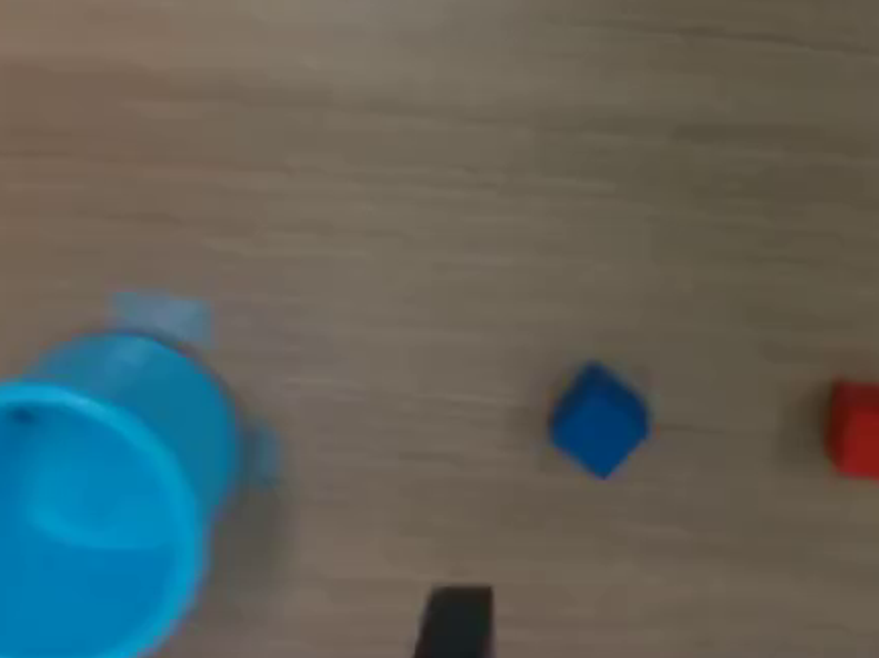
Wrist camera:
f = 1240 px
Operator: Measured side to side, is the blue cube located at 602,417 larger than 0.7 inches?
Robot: Yep
